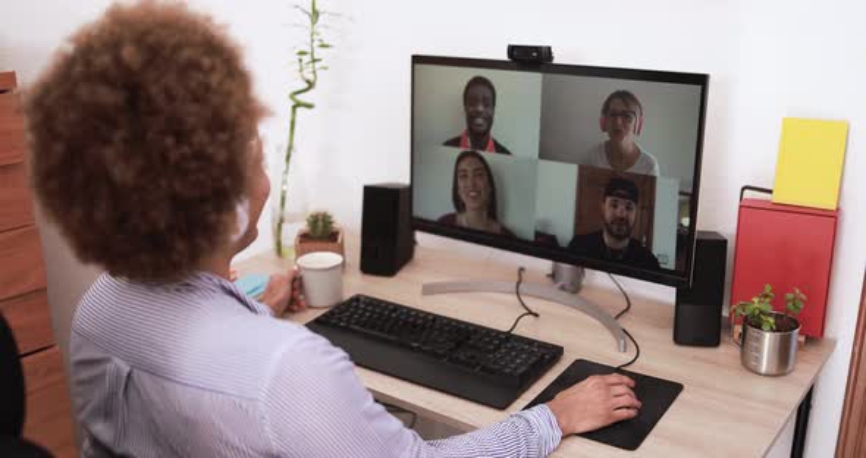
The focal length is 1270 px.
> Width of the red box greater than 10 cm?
Yes.
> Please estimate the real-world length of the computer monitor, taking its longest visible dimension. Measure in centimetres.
58 cm.
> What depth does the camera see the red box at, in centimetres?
250 cm.
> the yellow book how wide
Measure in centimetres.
17 cm.
